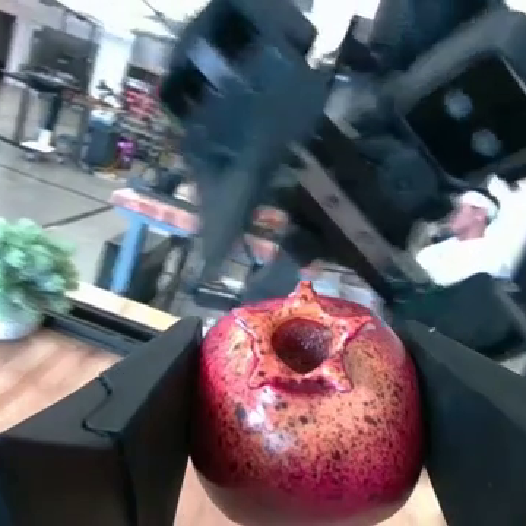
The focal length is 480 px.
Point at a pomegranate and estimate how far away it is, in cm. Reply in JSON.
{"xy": [306, 439], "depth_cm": 7.8}
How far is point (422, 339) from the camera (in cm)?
9.4
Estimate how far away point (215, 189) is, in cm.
15.6
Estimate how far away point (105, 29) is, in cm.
510.5
